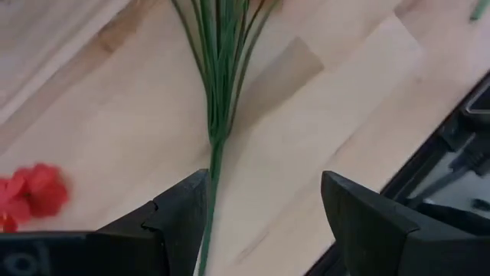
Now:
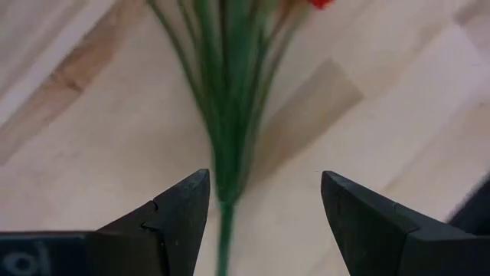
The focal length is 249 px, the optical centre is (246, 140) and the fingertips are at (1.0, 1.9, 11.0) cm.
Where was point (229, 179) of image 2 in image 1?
[219, 120]
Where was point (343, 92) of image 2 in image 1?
[308, 62]
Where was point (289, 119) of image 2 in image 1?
[268, 81]
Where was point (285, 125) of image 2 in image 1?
[264, 86]
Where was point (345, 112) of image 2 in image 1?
[310, 78]
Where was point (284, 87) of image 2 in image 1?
[263, 56]
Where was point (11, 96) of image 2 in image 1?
[61, 54]
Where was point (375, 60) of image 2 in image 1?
[333, 40]
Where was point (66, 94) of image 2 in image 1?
[100, 54]
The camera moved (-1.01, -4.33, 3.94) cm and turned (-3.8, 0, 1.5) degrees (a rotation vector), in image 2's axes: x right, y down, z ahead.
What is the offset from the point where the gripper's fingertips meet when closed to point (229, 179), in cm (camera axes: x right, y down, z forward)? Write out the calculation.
Match in image 1: (219, 120)
Lens distortion: small
With the camera's turn undone = (219, 120) rotated by (3.8, 0, -1.5) degrees = (218, 104)
Parallax in y = 104 − 179 = -75 px
Pixels from centre = 104 − 140 = -36 px
Depth = (focal length × move down − pixels from centre × move ahead) / parallax = (249 × (-4.33) − (-36) × 3.94) / (-75) = (-1078.17 − (-141.84)) / (-75) = -936.33 / (-75) = 12.5 cm
Right of the camera = (x − centre x) × depth / focal length = (229 − 246) × 12.5 / 249 = -0.9 cm
Down from the camera = (y − centre y) × depth / focal length = (179 − 140) × 12.5 / 249 = 2.0 cm
From the fingertips = (right, down, depth) − fingertips = (-0.9, 2.0, 12.5) − (1.0, 1.9, 11.0) = (-1.9, 0.1, 1.5) cm
If I closed now, would that point be between the fingertips? maybe
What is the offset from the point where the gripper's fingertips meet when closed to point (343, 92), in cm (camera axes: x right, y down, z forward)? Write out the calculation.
Match in image 1: (308, 62)
Lens distortion: small
With the camera's turn undone = (308, 62) rotated by (3.8, 0, -1.5) degrees = (307, 42)
Parallax in y = 42 − 92 = -50 px
Pixels from centre = 42 − 140 = -98 px
Depth = (focal length × move down − pixels from centre × move ahead) / parallax = (249 × (-4.33) − (-98) × 3.94) / (-50) = (-1078.17 − (-386.12)) / (-50) = -692.05 / (-50) = 13.8 cm
Right of the camera = (x − centre x) × depth / focal length = (343 − 246) × 13.8 / 249 = 5.4 cm
Down from the camera = (y − centre y) × depth / focal length = (92 − 140) × 13.8 / 249 = -2.7 cm
From the fingertips = (right, down, depth) − fingertips = (5.4, -2.7, 13.8) − (1.0, 1.9, 11.0) = (4.4, -4.6, 2.8) cm
If I closed now, would that point be between the fingertips? no
